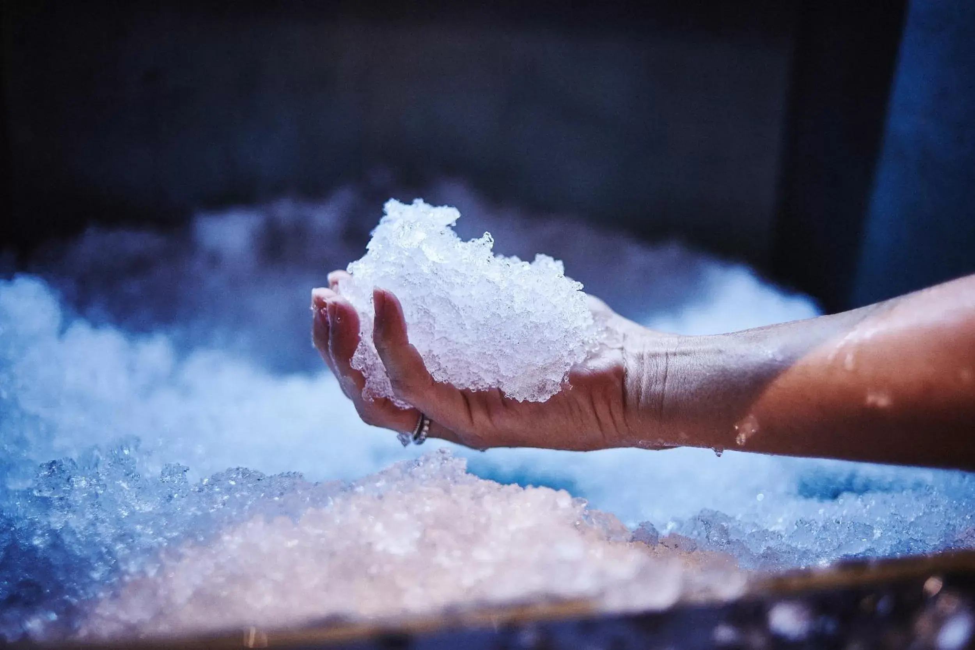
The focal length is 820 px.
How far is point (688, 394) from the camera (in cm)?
36.3
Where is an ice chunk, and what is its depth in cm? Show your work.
Pixel: (469, 306)
Edge pixels: (360, 259), (584, 356)
Apparent size = √((584 - 360)² + (356 - 259)²) = 244 px
Real size ≈ 11.0 cm
Depth = focal length · real size / apparent size = 820 · 11.0 / 244 = 37.0 cm
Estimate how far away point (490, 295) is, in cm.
36.4
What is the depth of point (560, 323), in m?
0.370
